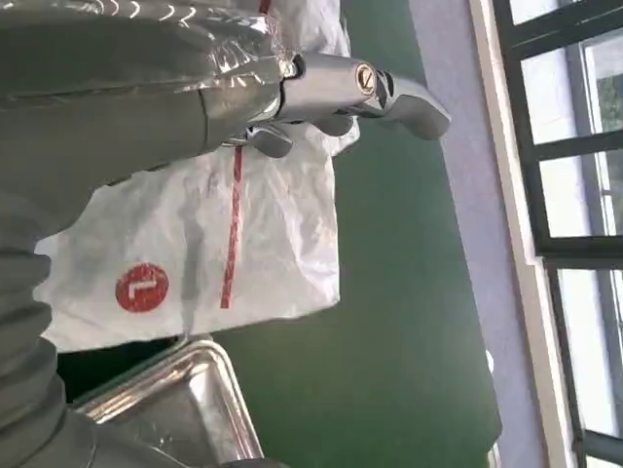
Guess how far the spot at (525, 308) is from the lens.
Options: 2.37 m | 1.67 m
2.37 m

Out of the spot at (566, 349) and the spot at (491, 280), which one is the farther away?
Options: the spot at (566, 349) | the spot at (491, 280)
the spot at (566, 349)

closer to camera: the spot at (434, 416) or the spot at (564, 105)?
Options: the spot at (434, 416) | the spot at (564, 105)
the spot at (434, 416)

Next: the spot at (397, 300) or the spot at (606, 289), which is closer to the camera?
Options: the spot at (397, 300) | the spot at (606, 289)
the spot at (397, 300)

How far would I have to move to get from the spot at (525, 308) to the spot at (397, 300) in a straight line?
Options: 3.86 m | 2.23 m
2.23 m

